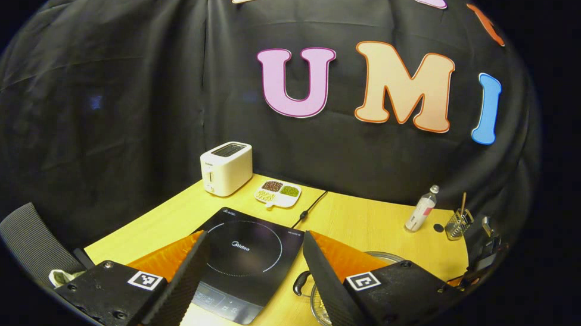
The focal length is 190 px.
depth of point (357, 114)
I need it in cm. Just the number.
56.7

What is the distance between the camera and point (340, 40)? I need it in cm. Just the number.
48.2

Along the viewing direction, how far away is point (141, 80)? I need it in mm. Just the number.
469

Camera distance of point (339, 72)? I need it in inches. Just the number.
21.1

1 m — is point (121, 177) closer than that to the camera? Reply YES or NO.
YES

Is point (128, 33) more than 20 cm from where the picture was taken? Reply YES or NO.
YES

